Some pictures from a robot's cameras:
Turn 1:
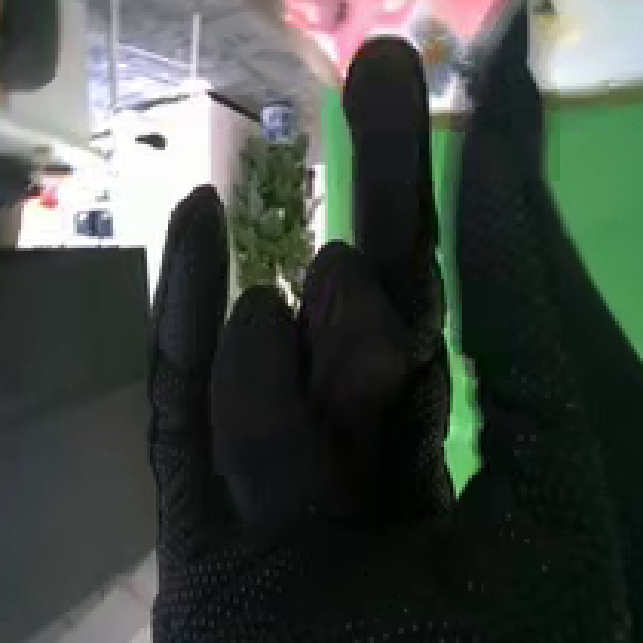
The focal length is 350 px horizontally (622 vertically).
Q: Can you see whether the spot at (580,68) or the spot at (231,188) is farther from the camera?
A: spot at (231,188)
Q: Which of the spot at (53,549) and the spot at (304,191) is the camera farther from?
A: spot at (304,191)
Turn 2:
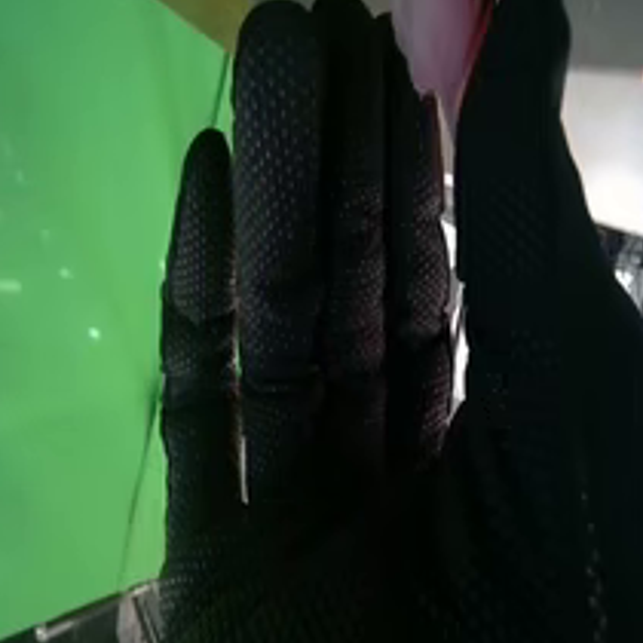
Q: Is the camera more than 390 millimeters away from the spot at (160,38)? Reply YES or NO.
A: YES.
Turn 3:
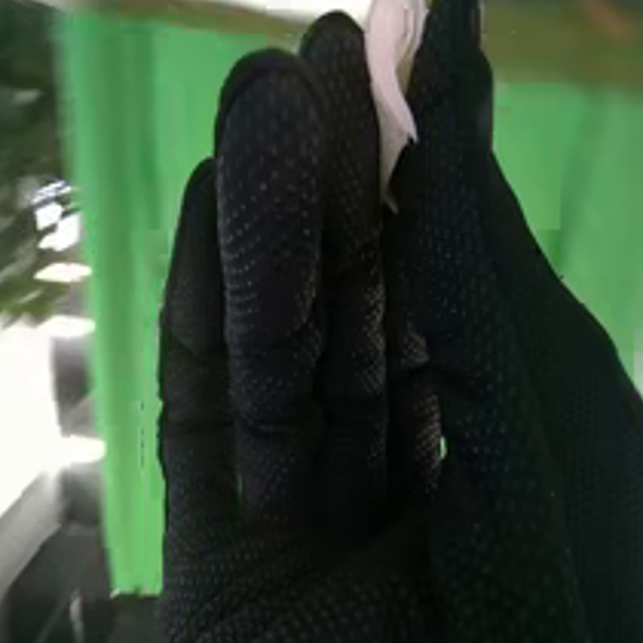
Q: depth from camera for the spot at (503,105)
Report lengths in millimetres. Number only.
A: 1048
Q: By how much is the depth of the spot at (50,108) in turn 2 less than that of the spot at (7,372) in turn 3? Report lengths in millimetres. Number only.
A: 1809
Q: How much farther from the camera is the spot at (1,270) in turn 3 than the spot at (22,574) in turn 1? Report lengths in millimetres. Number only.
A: 1778
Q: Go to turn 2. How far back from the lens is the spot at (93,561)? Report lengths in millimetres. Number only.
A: 1119
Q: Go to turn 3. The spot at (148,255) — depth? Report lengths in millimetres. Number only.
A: 1156
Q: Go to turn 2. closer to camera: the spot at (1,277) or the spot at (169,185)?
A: spot at (1,277)
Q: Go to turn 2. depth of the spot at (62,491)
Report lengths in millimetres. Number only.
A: 1005
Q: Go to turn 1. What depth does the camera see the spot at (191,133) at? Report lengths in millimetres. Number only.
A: 2724
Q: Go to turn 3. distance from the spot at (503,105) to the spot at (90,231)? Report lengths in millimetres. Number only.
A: 1295
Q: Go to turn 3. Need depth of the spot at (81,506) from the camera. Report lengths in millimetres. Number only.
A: 3307
